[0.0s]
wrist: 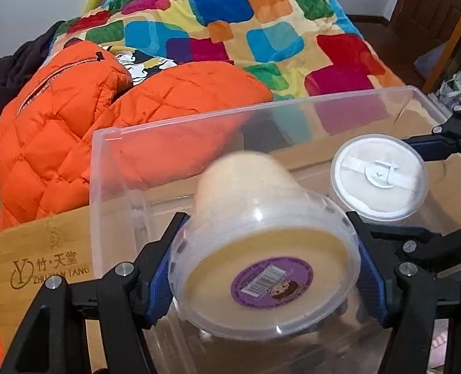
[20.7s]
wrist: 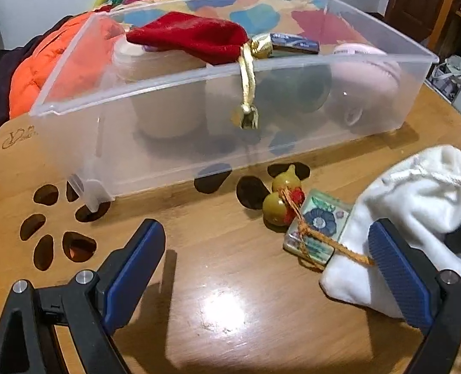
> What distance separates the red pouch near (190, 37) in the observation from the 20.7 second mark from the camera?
12.1cm
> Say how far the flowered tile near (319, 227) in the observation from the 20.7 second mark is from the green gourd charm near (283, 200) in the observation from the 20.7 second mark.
2.4cm
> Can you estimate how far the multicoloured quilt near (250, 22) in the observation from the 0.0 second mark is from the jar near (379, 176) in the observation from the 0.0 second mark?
59.0cm
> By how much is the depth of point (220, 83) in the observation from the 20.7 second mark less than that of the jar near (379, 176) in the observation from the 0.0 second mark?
2.9cm
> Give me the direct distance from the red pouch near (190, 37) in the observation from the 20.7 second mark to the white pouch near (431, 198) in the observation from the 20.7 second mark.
14.5cm
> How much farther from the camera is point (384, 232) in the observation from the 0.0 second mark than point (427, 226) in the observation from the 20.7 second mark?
2.3cm
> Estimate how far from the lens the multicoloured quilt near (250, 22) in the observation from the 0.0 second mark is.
56.5cm
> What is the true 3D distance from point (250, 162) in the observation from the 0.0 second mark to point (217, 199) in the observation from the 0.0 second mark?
2.4cm
